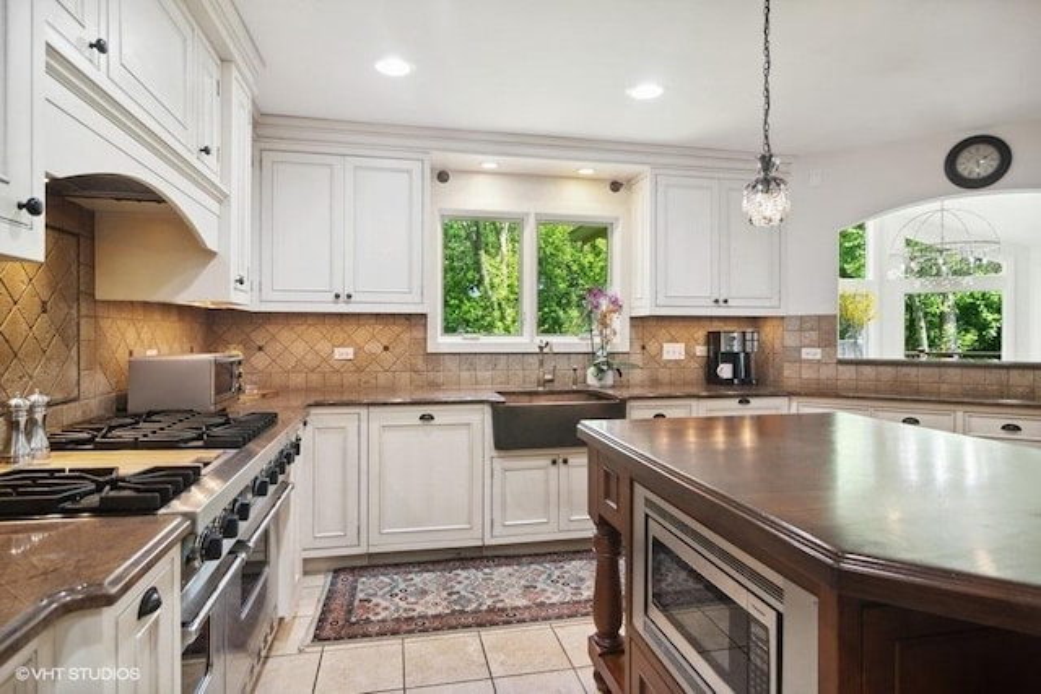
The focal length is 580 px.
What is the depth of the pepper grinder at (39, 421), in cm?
156.5
